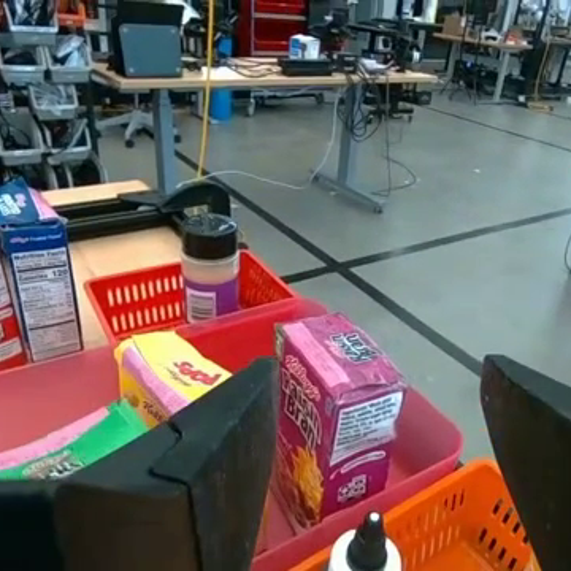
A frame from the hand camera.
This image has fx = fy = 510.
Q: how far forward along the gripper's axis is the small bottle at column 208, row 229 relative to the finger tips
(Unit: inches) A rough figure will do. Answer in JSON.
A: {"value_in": 12}
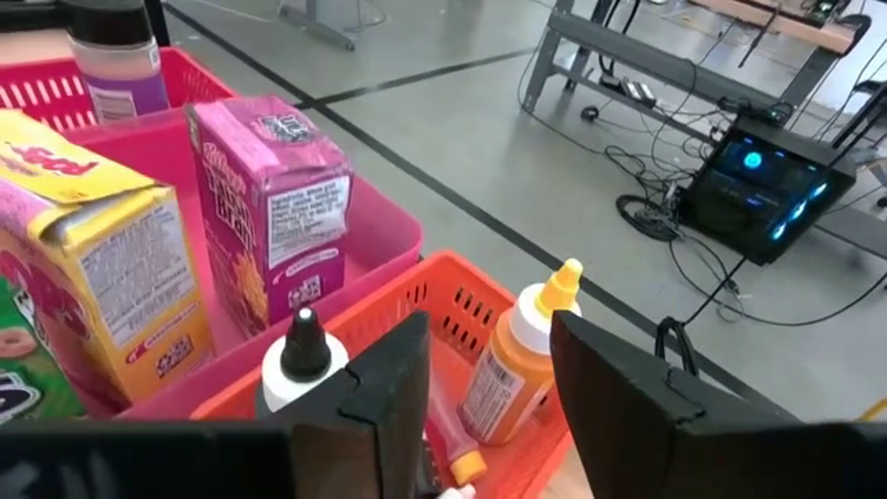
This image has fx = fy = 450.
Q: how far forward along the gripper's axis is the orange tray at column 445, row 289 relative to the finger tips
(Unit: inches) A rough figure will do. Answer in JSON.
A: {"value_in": 6}
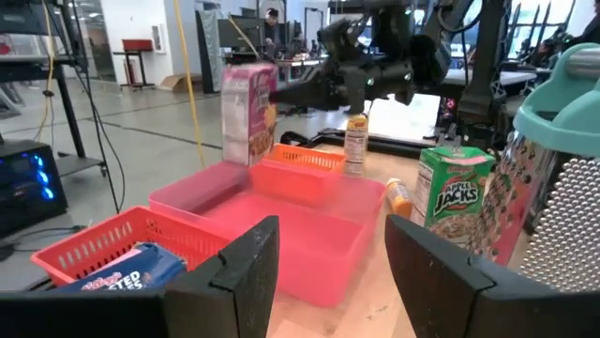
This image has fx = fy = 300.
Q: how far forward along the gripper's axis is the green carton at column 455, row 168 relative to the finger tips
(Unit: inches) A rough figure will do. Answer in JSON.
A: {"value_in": 9}
